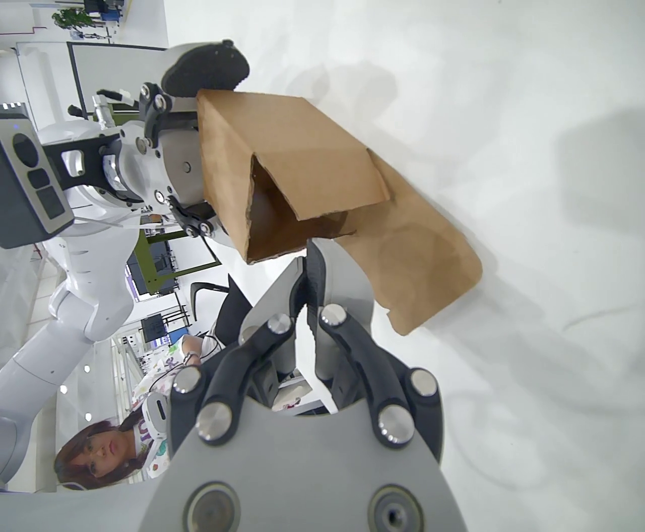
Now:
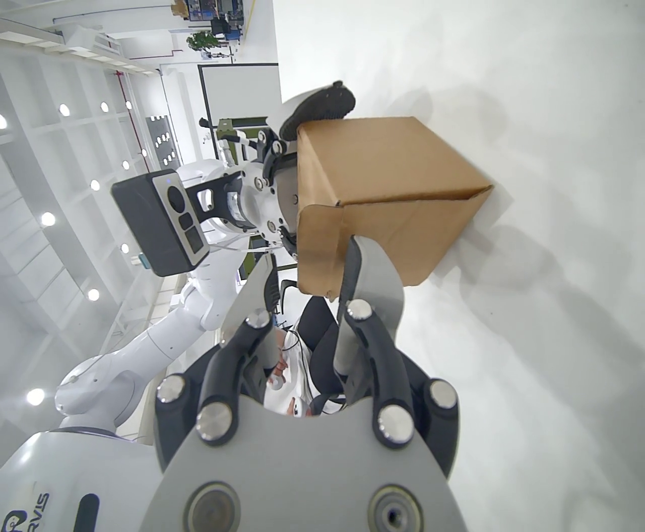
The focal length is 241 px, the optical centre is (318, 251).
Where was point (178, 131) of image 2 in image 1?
[40, 121]
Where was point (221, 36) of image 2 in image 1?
[97, 15]
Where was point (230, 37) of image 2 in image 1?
[107, 17]
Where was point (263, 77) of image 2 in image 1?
[148, 61]
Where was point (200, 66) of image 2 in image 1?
[70, 44]
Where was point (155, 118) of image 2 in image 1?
[9, 105]
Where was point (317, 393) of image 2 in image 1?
hidden
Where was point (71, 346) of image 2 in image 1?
out of view
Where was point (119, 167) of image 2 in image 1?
out of view
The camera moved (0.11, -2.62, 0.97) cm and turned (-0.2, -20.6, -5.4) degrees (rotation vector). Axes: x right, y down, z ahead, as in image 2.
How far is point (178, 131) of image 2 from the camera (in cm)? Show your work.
In image 1: (40, 121)
Lens distortion: too large to triangulate
Estimated depth: about 552.1 cm
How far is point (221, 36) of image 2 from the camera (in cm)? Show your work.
In image 1: (97, 15)
Lens distortion: too large to triangulate
Estimated depth: about 397.9 cm
